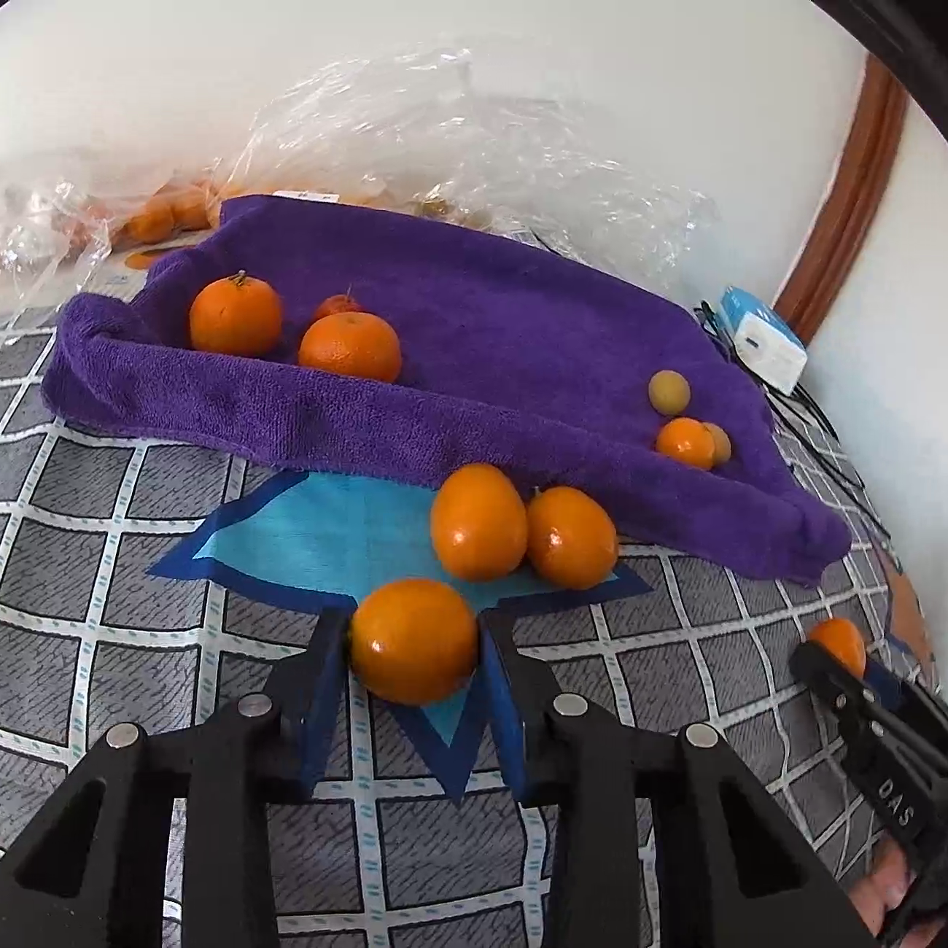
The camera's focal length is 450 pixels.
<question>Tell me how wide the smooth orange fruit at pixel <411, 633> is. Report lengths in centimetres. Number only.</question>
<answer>3.2</answer>
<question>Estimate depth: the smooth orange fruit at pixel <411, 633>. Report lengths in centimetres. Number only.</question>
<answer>10.3</answer>
